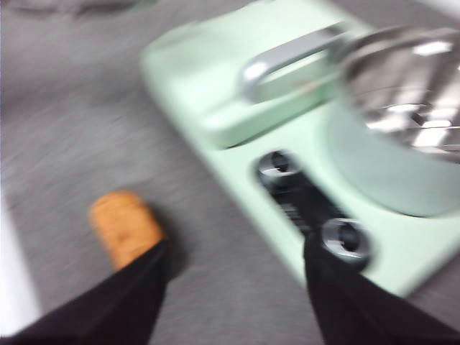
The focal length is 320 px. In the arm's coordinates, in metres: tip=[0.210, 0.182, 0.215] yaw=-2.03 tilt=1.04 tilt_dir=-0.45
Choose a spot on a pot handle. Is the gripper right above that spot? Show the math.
Pot handle: pixel (280, 57)
Where the gripper would land: below the picture
Gap right in the picture ≈ 0.039 m
Gap up in the picture ≈ 0.218 m
Picture right, in the arm's axes = (cos(yaw), sin(yaw)) = (cos(-2.03), sin(-2.03)) = (-0.443, -0.896)
Picture up, in the arm's axes = (-sin(yaw), cos(yaw)) = (0.896, -0.443)
Move = gap right × picture right + gap up × picture up = 0.039 × (-0.443, -0.896) + 0.218 × (0.896, -0.443) = (0.178, -0.132) m
Target = tip + move = (0.210, 0.182) + (0.178, -0.132) = (0.388, 0.050) m
Distance to move = √(0.178² + (-0.132)²) = 0.222 m
Lined up (within 0.02 m)? 0.222 ≥ 0.02, so no
